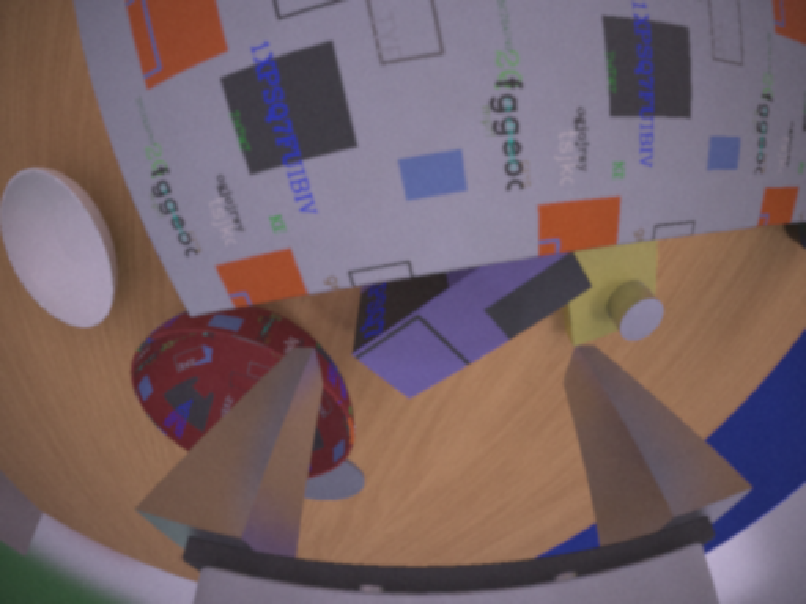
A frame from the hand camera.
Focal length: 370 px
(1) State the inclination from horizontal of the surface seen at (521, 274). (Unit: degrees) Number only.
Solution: 0
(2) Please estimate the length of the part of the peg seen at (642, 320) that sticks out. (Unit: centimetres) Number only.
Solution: 1.7
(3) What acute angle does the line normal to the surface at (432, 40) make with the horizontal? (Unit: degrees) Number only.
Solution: 90
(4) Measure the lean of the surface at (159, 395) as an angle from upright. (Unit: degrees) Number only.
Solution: 15
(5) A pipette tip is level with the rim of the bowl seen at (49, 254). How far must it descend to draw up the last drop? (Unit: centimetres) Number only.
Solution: 2.5
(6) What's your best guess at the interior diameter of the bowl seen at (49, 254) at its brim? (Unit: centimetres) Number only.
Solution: 9.3
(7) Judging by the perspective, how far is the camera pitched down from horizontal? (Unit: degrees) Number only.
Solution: 55
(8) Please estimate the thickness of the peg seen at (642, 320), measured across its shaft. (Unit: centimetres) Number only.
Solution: 2.6
